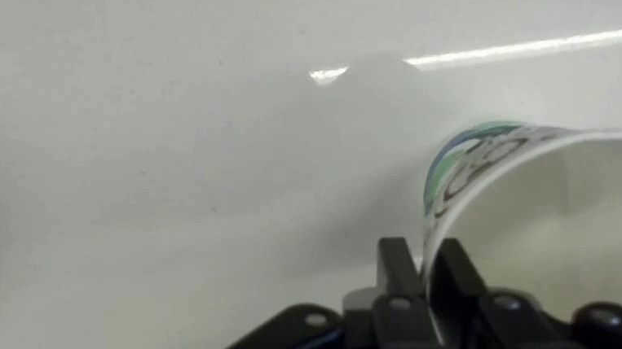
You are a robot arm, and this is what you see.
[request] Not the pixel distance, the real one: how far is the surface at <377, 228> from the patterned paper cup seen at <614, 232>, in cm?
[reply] 10.2 centimetres
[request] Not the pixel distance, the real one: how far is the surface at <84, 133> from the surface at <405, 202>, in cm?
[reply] 13.6 centimetres
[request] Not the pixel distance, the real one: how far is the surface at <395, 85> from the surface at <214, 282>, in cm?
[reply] 11.5 centimetres
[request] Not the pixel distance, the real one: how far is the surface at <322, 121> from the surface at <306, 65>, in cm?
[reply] 2.4 centimetres
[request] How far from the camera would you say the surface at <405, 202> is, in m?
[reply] 0.263 metres
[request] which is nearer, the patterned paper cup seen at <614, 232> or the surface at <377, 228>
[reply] The patterned paper cup seen at <614, 232>
